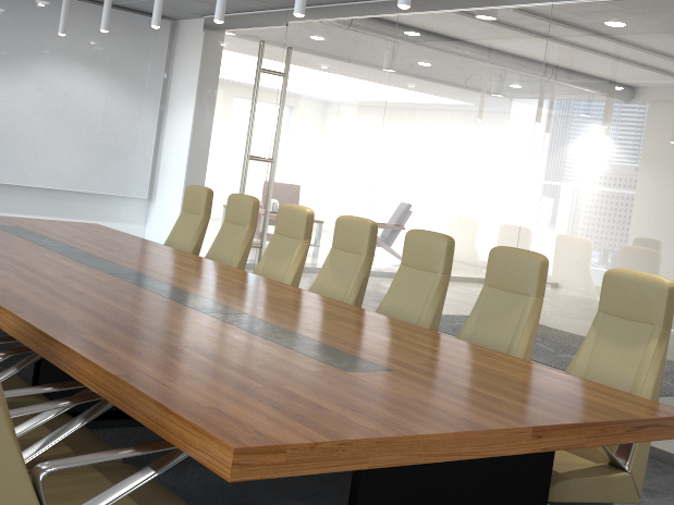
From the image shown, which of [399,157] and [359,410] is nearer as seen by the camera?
[359,410]

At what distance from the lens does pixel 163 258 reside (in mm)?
7171

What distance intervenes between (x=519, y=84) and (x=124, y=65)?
6593 millimetres

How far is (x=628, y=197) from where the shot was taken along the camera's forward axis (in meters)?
7.23

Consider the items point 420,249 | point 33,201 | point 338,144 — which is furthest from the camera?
point 33,201

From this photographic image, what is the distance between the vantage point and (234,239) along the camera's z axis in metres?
8.23

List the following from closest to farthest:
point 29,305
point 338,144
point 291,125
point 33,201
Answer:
point 29,305
point 338,144
point 291,125
point 33,201

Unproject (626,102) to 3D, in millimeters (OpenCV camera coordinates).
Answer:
(2207, -1141, 7291)

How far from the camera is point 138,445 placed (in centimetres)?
323

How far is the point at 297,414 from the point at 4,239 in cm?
438

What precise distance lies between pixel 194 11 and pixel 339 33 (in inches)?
113

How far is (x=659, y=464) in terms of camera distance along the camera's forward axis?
22.3ft

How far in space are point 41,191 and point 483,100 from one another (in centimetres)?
674

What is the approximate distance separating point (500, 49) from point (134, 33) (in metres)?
6.30

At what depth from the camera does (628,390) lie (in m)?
5.02

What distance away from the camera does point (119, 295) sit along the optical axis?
5.17m

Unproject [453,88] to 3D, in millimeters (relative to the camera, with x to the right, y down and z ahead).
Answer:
(1072, -1509, 8816)

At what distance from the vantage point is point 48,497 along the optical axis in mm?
3442

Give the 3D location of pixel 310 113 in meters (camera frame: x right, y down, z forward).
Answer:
(-0.29, -1.53, 10.60)

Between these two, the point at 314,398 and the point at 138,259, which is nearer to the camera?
the point at 314,398

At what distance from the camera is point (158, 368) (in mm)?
3610

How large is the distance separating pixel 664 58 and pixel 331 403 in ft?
15.6

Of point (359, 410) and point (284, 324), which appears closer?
point (359, 410)
